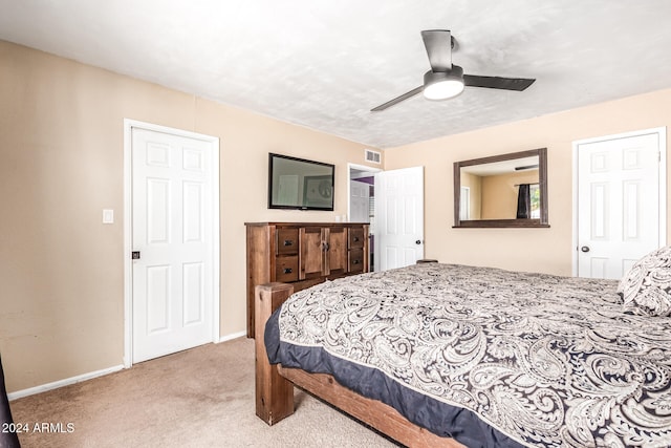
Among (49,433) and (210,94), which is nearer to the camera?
(49,433)

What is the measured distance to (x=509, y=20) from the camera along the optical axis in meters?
1.94

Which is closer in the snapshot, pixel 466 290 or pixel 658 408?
pixel 658 408

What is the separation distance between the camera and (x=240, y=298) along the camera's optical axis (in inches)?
134

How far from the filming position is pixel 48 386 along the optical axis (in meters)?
2.28

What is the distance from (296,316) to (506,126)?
3.66 metres

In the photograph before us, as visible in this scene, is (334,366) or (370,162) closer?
(334,366)

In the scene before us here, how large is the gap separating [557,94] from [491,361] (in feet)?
10.2

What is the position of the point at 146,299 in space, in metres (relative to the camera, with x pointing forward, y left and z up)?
(2.82, 1.67, -0.67)

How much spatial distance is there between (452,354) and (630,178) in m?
3.35

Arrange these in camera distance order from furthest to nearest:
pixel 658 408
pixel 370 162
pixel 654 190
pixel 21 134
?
pixel 370 162
pixel 654 190
pixel 21 134
pixel 658 408

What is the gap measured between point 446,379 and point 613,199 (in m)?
3.34

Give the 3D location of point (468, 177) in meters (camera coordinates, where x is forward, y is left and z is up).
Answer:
(4.22, -1.76, 0.61)

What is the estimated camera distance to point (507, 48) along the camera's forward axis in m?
2.24

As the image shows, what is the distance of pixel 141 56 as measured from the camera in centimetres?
235

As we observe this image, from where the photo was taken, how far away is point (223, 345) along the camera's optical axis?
3135 mm

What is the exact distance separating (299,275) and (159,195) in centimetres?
152

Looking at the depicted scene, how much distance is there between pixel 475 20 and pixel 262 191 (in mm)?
2534

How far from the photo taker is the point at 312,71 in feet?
8.55

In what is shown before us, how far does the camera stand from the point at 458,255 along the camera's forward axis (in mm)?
4301

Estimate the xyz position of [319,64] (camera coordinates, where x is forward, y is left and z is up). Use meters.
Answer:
(2.48, 0.13, 1.24)

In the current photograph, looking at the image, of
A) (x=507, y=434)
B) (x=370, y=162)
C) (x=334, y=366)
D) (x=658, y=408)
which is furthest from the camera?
(x=370, y=162)

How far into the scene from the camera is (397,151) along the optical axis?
5.03 meters
